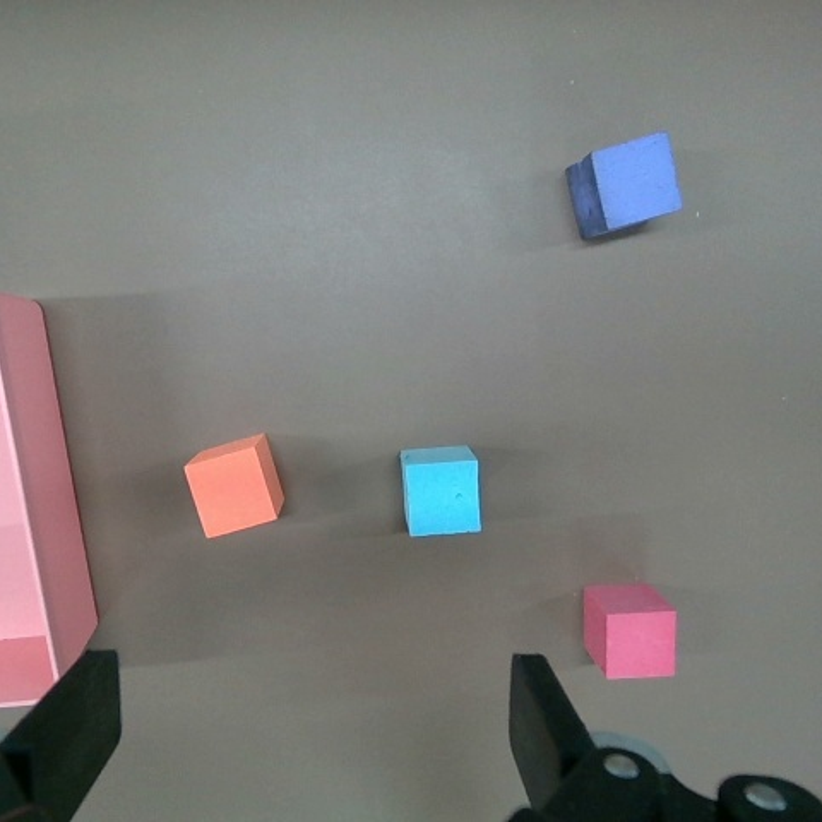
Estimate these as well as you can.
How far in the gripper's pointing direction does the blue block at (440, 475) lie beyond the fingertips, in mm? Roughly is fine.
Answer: ~357 mm
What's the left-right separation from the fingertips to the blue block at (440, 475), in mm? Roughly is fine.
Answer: Right 73 mm
